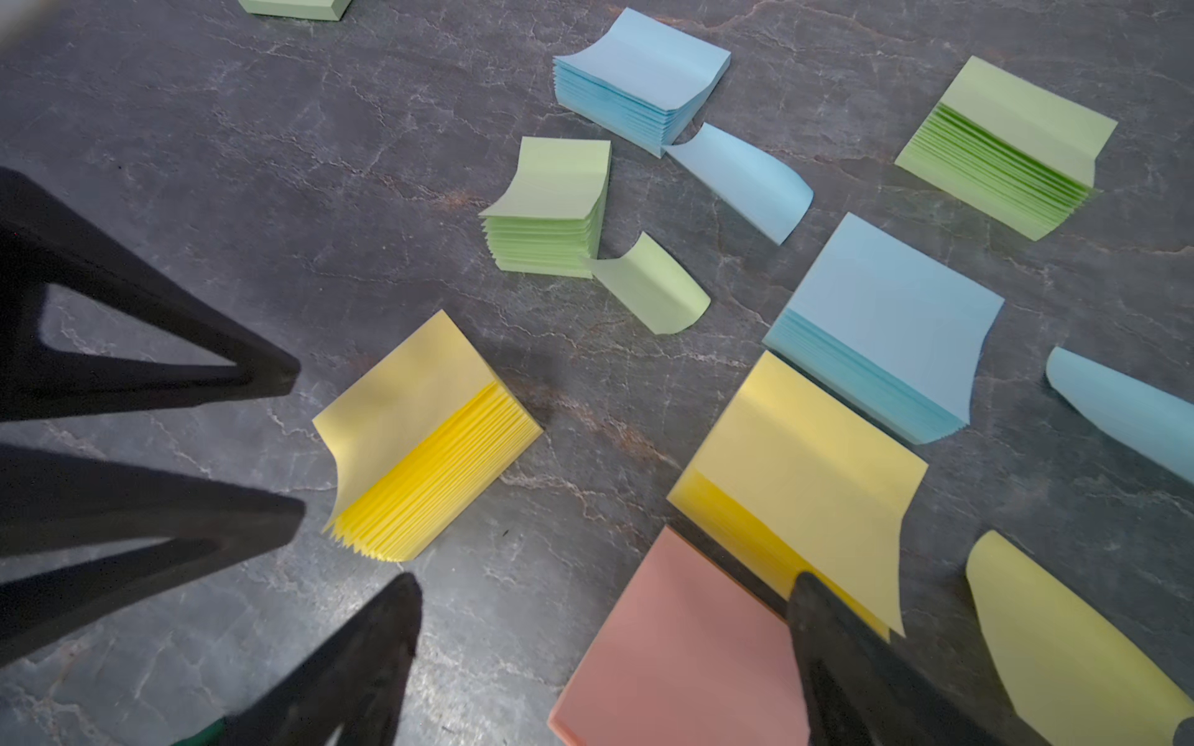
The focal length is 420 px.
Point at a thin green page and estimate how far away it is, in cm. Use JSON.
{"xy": [644, 278], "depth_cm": 21.6}
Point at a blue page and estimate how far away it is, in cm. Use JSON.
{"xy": [765, 190], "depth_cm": 22.1}
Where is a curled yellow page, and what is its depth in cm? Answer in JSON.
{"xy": [1088, 690], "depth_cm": 15.0}
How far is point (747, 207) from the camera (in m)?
0.222
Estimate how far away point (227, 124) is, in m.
0.277
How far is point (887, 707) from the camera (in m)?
0.064
